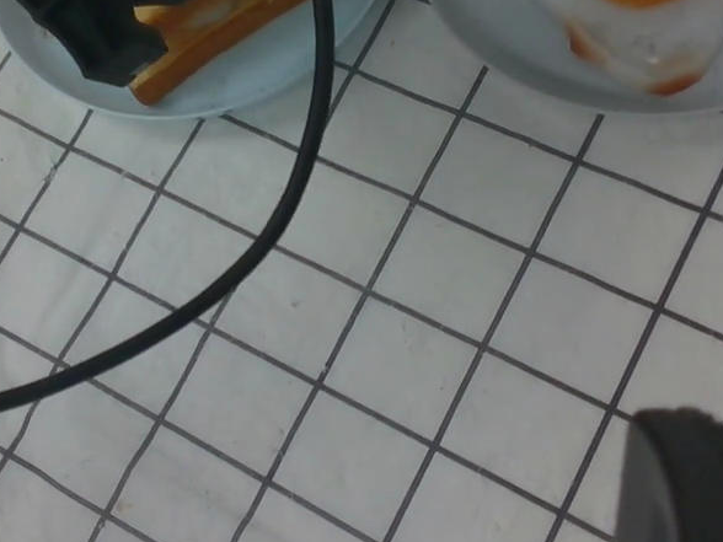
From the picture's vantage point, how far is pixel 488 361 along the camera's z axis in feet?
1.328

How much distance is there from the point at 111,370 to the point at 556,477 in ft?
0.556

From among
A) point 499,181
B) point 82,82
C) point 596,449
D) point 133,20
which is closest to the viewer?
point 133,20

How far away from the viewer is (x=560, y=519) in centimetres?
38.6

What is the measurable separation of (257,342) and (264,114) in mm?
94

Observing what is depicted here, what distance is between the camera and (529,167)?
1.386 ft

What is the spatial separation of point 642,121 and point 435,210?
0.270 feet

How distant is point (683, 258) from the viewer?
40.4cm

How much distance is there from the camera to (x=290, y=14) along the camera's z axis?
457 millimetres

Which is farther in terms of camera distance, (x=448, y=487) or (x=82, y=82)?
(x=82, y=82)

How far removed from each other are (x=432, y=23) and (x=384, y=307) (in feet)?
0.388

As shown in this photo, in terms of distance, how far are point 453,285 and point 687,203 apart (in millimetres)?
88

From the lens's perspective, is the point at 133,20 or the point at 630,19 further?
the point at 630,19

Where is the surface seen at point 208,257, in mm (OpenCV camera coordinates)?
(-60, -5, 433)

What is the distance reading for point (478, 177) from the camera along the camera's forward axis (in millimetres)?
425

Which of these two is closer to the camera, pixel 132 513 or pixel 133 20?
pixel 133 20

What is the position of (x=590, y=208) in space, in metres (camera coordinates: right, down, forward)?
(0.083, -0.023, 0.414)

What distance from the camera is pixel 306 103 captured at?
1.459ft

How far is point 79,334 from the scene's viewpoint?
43.3 cm

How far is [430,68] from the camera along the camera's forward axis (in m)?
0.441

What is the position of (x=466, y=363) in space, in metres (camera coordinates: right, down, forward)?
(0.037, 0.033, 0.406)

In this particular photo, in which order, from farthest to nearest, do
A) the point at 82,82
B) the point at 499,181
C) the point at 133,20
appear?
the point at 82,82 → the point at 499,181 → the point at 133,20

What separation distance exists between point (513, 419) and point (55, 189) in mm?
206
